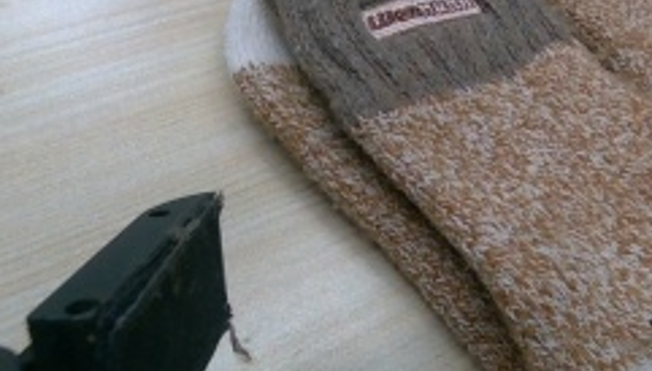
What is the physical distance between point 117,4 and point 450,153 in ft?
0.409

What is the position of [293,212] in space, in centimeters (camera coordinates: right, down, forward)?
(-0.8, 0.7, 16.0)

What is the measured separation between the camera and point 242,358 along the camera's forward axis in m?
0.137

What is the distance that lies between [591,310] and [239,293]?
8.1 cm

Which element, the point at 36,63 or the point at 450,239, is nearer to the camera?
the point at 450,239

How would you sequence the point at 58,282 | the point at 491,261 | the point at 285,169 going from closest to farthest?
1. the point at 491,261
2. the point at 58,282
3. the point at 285,169

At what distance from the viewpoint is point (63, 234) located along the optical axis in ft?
0.500

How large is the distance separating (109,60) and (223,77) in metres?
0.034

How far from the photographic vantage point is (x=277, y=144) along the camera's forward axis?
17.2 cm

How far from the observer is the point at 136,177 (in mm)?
163

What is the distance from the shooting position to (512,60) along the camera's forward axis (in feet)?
0.540

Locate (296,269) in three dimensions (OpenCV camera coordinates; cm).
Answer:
(-0.7, 2.1, 15.1)

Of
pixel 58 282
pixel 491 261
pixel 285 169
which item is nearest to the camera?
pixel 491 261

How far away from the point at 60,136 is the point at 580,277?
13.9 centimetres

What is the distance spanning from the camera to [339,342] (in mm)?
141

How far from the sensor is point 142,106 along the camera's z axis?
177 millimetres

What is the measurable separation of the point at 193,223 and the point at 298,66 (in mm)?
89

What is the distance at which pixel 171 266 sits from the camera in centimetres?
7.9

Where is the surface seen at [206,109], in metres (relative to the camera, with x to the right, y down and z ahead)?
(-0.034, -0.022, 0.178)

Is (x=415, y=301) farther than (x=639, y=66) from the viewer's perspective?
No

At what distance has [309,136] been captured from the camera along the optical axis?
0.523 feet

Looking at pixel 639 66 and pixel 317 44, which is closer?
pixel 317 44
